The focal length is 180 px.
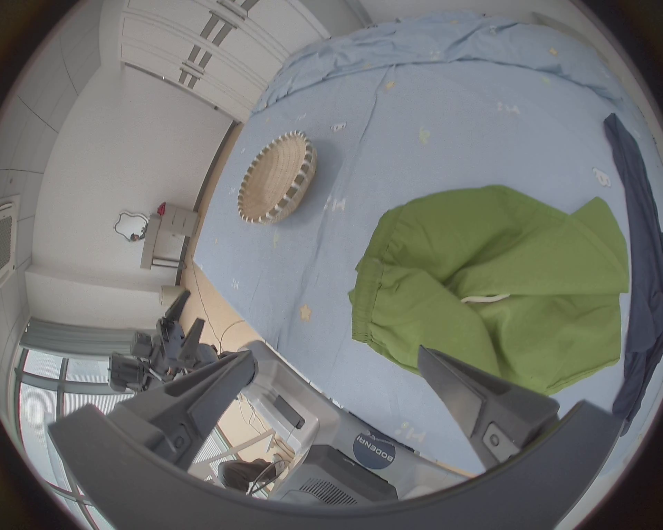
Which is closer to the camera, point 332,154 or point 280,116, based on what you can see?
point 332,154

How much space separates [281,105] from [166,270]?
333.7cm

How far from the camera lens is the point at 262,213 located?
483mm

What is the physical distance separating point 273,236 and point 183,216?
2.875 m

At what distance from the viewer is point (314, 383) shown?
13.18 inches

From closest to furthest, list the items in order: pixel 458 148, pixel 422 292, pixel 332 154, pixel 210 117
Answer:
pixel 422 292
pixel 458 148
pixel 332 154
pixel 210 117

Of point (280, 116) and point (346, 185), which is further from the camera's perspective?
point (280, 116)

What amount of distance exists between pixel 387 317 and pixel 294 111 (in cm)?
77.8

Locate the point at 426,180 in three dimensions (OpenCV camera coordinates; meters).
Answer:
(0.168, -0.149, 0.272)

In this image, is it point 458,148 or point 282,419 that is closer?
point 458,148

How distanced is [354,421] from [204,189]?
3.621m

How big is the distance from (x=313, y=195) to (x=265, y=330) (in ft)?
1.177

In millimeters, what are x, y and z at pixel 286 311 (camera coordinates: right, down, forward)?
(-102, 106, 401)

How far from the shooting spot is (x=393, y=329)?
0.647ft

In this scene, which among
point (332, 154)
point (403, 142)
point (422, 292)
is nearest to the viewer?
point (422, 292)

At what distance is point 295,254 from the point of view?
413mm

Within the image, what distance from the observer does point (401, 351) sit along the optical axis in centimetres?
19.4

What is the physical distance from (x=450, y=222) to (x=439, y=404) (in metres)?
0.273

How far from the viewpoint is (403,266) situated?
24.2 cm

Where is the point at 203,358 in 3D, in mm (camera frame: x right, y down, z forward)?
(-254, 185, 286)

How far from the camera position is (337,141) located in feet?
1.312

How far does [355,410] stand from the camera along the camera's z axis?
0.276m

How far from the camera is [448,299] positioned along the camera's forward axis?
180mm
